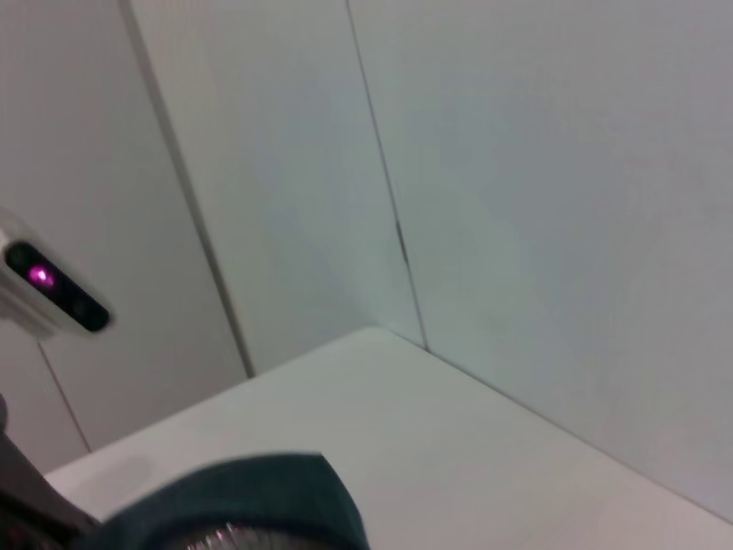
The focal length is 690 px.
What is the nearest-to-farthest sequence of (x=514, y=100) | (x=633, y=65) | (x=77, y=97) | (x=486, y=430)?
(x=633, y=65), (x=514, y=100), (x=486, y=430), (x=77, y=97)

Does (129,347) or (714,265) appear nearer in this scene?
(714,265)

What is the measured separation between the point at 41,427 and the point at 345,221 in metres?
0.984

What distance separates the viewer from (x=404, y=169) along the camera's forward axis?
1.994 ft

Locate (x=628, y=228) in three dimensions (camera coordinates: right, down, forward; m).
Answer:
(0.157, -0.030, 0.430)

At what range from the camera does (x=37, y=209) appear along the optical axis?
4.213 ft

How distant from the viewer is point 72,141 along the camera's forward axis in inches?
50.02

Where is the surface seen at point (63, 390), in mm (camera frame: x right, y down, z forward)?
(-625, 227, 1408)

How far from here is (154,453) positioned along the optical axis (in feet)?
2.347

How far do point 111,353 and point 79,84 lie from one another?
0.528 metres

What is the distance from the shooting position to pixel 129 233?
1.358m

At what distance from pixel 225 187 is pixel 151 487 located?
23.41 inches

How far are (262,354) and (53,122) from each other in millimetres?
572

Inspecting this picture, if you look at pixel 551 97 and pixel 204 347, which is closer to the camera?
pixel 551 97

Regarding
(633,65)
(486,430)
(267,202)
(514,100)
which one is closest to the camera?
(633,65)

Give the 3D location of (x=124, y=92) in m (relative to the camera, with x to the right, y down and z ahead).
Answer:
(-0.456, -0.338, 1.277)

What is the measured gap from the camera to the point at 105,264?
136.0 cm

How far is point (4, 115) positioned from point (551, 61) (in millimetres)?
1106

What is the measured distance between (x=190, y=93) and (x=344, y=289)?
0.449 m

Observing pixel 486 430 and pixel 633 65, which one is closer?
pixel 633 65

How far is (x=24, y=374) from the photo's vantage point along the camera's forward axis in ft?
4.500

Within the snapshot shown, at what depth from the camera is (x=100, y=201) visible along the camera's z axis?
51.95 inches

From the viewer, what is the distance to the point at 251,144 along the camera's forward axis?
92.2 centimetres
